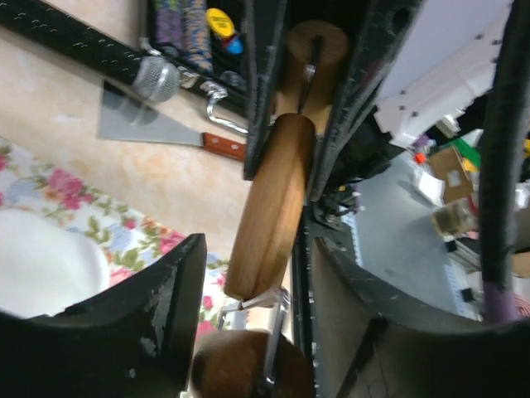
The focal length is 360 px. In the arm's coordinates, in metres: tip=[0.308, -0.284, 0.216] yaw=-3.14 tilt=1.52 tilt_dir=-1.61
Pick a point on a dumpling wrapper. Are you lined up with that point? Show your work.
Dumpling wrapper: pixel (31, 269)
Where the gripper would land if lowered vertically: (256, 245)
Error right in the picture ≈ -0.067 m
Error up in the picture ≈ 0.040 m, ignoring height (the point only appears below the landing spot because of the viewpoint)
Picture right, in the arm's axes = (cos(yaw), sin(yaw)) = (cos(-3.14), sin(-3.14)) = (-1.000, -0.002)
Picture up, in the arm's axes = (-sin(yaw), cos(yaw)) = (0.002, -1.000)
Move = error right × picture right + error up × picture up = -0.067 × (-1.000, -0.002) + 0.040 × (0.002, -1.000) = (0.067, -0.040) m
Goal = tip + move = (0.308, -0.284) + (0.067, -0.040) = (0.375, -0.324) m
Distance to move = √(0.067² + (-0.040)²) = 0.078 m
Lined up (within 0.02 m)? 0.078 ≥ 0.02, so no
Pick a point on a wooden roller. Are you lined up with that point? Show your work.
Wooden roller: pixel (268, 227)
Where the gripper would land if lowered vertically: (256, 245)
Error right in the picture ≈ 0.001 m
Error up in the picture ≈ 0.007 m
Picture right, in the arm's axes = (cos(yaw), sin(yaw)) = (cos(-3.14), sin(-3.14)) = (-1.000, -0.002)
Picture up, in the arm's axes = (-sin(yaw), cos(yaw)) = (0.002, -1.000)
Move = error right × picture right + error up × picture up = 0.001 × (-1.000, -0.002) + 0.007 × (0.002, -1.000) = (-0.001, -0.007) m
Goal = tip + move = (0.308, -0.284) + (-0.001, -0.007) = (0.307, -0.291) m
Distance to move = √((-0.001)² + (-0.007)²) = 0.007 m
Lined up (within 0.02 m)? 0.007 < 0.02, so yes
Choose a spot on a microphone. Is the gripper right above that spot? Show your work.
Microphone: pixel (143, 72)
Where the gripper would land if lowered vertically: (256, 245)
Error right in the picture ≈ -0.040 m
Error up in the picture ≈ 0.273 m
Picture right, in the arm's axes = (cos(yaw), sin(yaw)) = (cos(-3.14), sin(-3.14)) = (-1.000, -0.002)
Picture up, in the arm's axes = (-sin(yaw), cos(yaw)) = (0.002, -1.000)
Move = error right × picture right + error up × picture up = -0.040 × (-1.000, -0.002) + 0.273 × (0.002, -1.000) = (0.041, -0.273) m
Goal = tip + move = (0.308, -0.284) + (0.041, -0.273) = (0.349, -0.557) m
Distance to move = √(0.041² + (-0.273)²) = 0.276 m
Lined up (within 0.02 m)? 0.276 ≥ 0.02, so no
